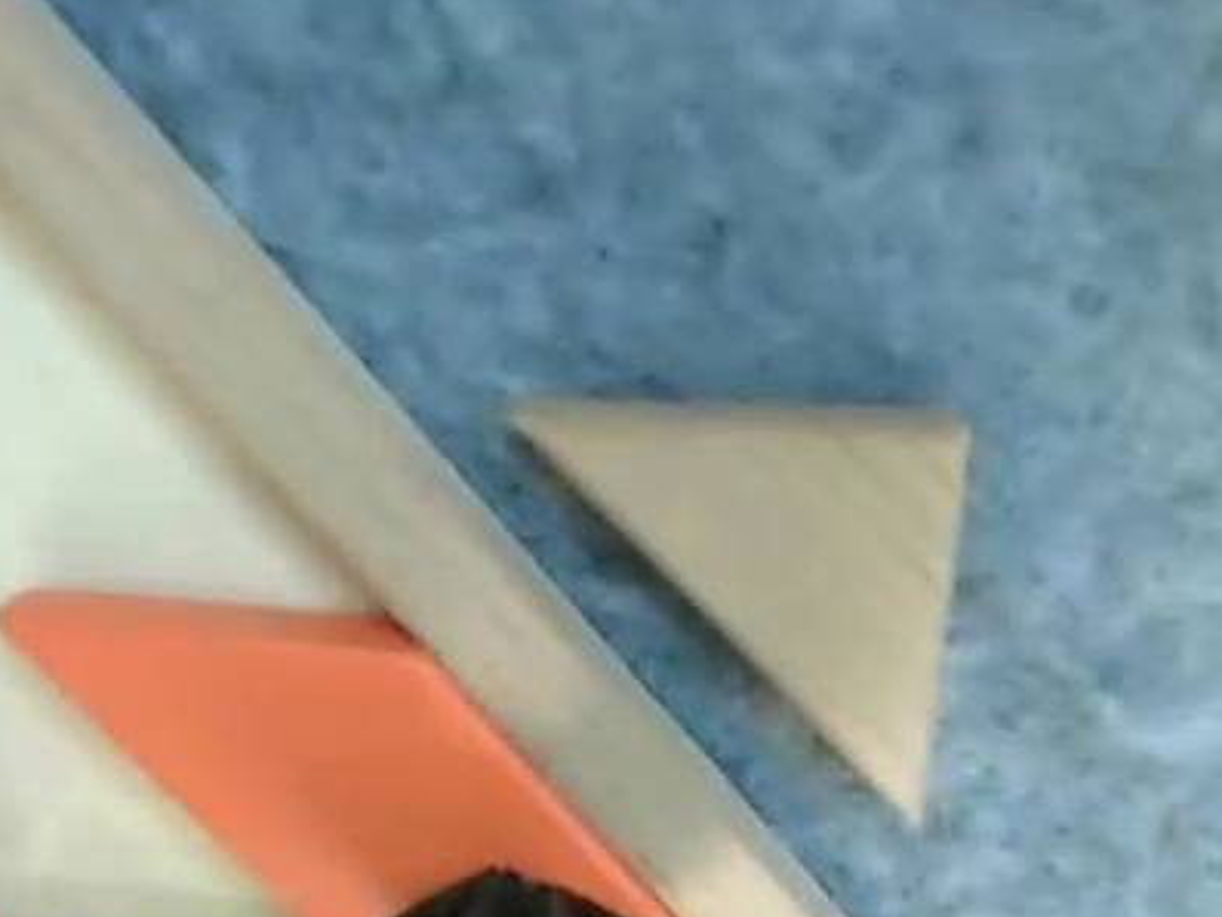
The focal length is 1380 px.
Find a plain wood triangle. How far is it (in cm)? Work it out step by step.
Position in the image: (783, 546)
Endpoints: (709, 621), (919, 413)
Size in the image = sqrt((919 - 709)**2 + (621 - 413)**2) = 296 px
Real size ~ 2.2 cm
Depth = focal length * real size / size in the image = 1380 * 2.2 / 296 = 10.3 cm
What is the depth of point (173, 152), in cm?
10.4
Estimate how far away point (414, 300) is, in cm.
10.8
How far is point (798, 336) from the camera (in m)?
0.108
